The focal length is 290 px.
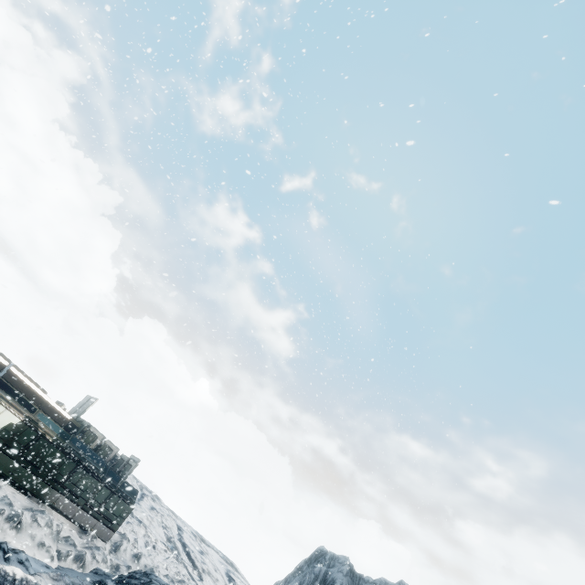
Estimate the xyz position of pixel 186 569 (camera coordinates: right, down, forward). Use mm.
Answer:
(-12148, 31921, 33656)

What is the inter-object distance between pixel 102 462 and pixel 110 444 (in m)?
2.18

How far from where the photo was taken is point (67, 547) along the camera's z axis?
58.3 ft

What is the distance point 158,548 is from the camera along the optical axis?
3156cm

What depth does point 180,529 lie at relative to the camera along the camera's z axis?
45938 millimetres

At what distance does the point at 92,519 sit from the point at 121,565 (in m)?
3.83

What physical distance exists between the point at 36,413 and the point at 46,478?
4.44 metres

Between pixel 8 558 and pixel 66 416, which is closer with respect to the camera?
pixel 8 558

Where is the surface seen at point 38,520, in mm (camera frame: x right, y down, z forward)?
(-14810, 13316, 17078)

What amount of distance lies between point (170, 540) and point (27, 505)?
26.2 m

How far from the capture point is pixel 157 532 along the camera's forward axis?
119 feet

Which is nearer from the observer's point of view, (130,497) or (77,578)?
(77,578)

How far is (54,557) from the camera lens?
1655 cm

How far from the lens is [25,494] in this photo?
19328mm

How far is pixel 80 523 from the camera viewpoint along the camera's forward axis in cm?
2122

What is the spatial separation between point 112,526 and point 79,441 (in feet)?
24.0

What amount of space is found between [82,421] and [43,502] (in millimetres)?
6042

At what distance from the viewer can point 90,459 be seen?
72.1ft

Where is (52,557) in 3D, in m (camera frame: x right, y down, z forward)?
(-13.34, 14.72, 16.27)

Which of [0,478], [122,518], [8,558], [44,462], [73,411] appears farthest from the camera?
[73,411]

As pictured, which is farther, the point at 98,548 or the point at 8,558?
the point at 98,548

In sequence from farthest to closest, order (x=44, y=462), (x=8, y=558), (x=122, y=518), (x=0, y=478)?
1. (x=122, y=518)
2. (x=44, y=462)
3. (x=0, y=478)
4. (x=8, y=558)

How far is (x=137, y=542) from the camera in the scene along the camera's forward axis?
28562mm
